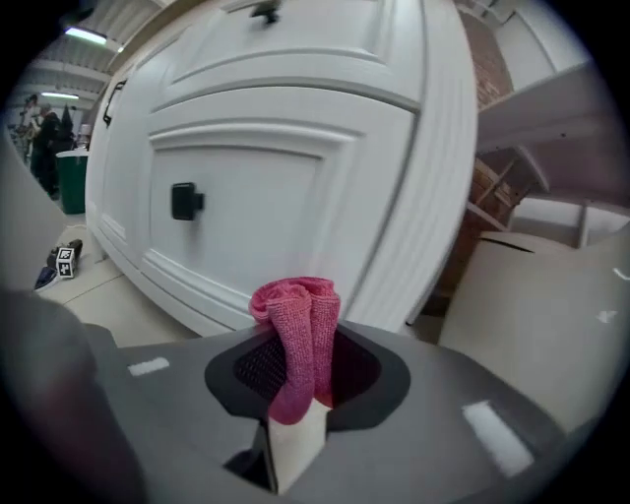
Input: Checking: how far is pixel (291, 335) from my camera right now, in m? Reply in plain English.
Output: The z-distance from the camera to pixel (291, 335) is 0.077 m.
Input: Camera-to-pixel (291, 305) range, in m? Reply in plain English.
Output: The scene depth at pixel (291, 305) is 0.077 m.
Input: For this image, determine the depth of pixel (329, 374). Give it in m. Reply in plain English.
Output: Measured from the camera, pixel (329, 374) is 0.087 m away.
